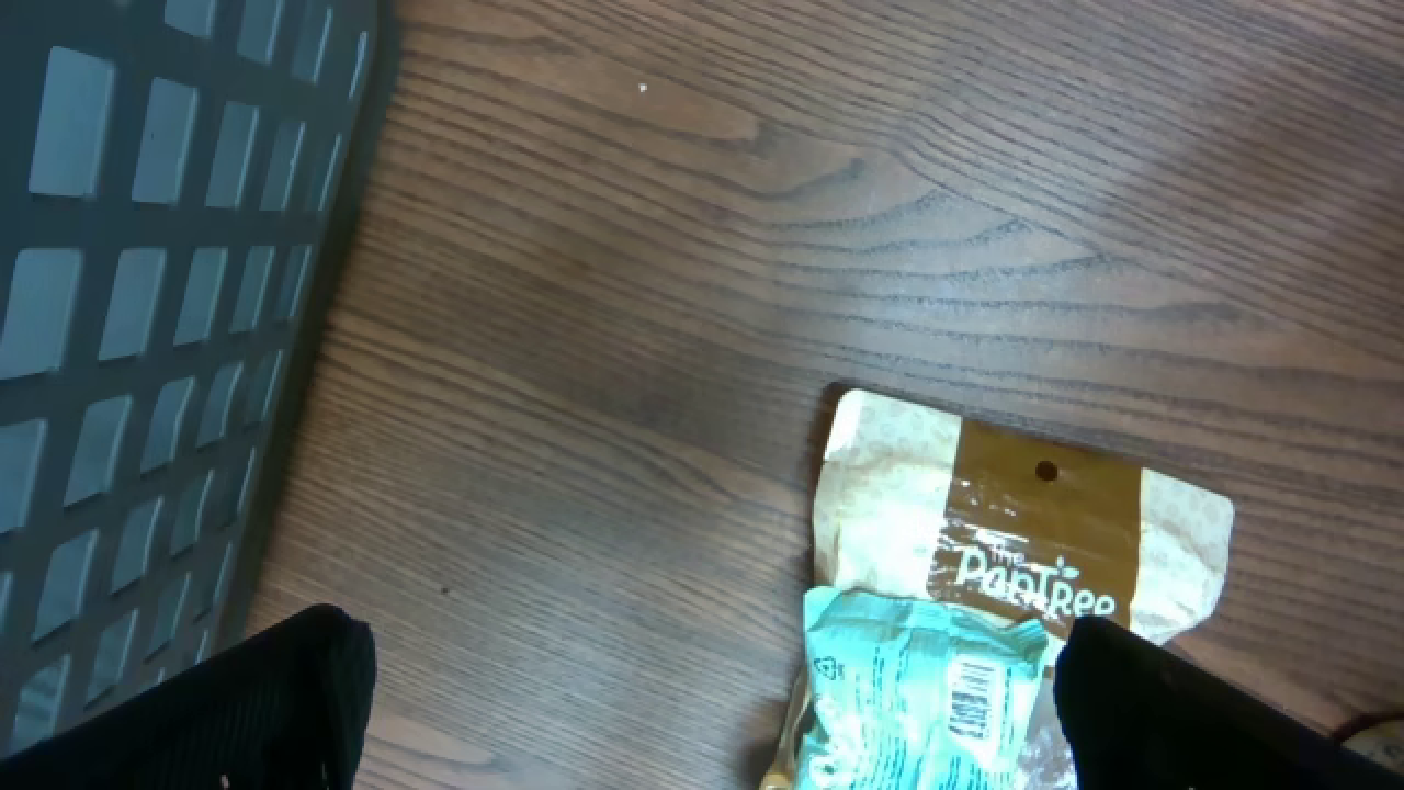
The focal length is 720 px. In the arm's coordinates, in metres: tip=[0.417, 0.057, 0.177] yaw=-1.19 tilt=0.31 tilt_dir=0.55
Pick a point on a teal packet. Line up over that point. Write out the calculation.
Teal packet: at (924, 676)
Spot straight below the gripper: (727, 413)
Error right in the picture ≈ 0.067 m
Error up in the picture ≈ -0.080 m
Picture right, in the arm's axes = (cos(yaw), sin(yaw)) = (cos(-1.19), sin(-1.19)) = (0.372, -0.928)
Picture up, in the arm's axes = (-sin(yaw), cos(yaw)) = (0.928, 0.372)
Move = error right × picture right + error up × picture up = 0.067 × (0.372, -0.928) + (-0.080) × (0.928, 0.372) = (-0.049, -0.092) m
Target = tip + move = (0.417, 0.057) + (-0.049, -0.092) = (0.368, -0.035) m
Length of the move = √((-0.049)² + (-0.092)²) = 0.104 m
Lined up already (within 0.02 m)? 0.104 ≥ 0.02, so no
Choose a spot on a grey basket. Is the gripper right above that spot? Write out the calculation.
Grey basket: at (183, 132)
Spot straight below the gripper: (727, 413)
Error right in the picture ≈ -0.116 m
Error up in the picture ≈ 0.080 m
Picture right, in the arm's axes = (cos(yaw), sin(yaw)) = (cos(-1.19), sin(-1.19)) = (0.372, -0.928)
Picture up, in the arm's axes = (-sin(yaw), cos(yaw)) = (0.928, 0.372)
Move = error right × picture right + error up × picture up = -0.116 × (0.372, -0.928) + 0.080 × (0.928, 0.372) = (0.031, 0.137) m
Target = tip + move = (0.417, 0.057) + (0.031, 0.137) = (0.448, 0.194) m
Length of the move = √(0.031² + 0.137²) = 0.140 m
Lined up (within 0.02 m)? 0.140 ≥ 0.02, so no
